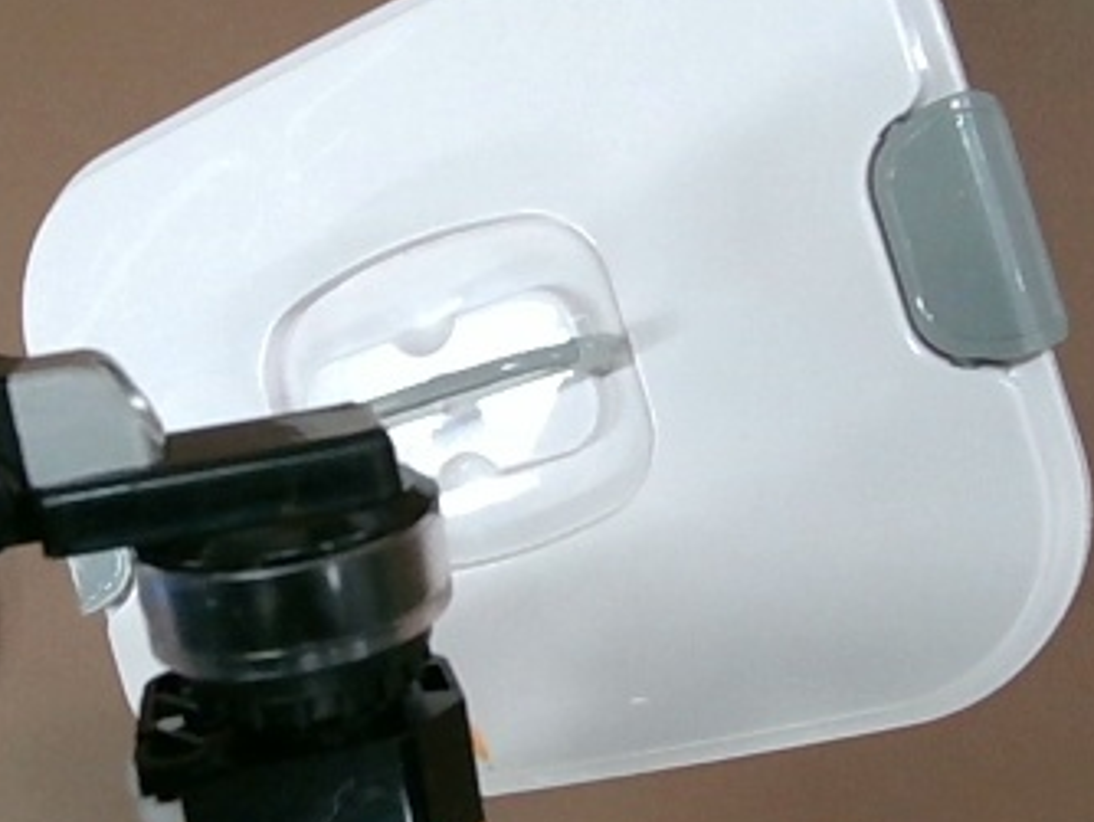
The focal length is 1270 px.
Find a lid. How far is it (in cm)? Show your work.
Pixel: (565, 214)
Edge pixels: (400, 0), (774, 747)
Size in pixels = √((774 − 400)² + (747 − 0)²) = 835 px
Physical size ≈ 23.7 cm
Depth = focal length × physical size / size in pixels = 1270 × 23.7 / 835 = 36.0 cm
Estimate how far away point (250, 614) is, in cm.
12.9
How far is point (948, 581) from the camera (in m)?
0.322
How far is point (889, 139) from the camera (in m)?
0.313
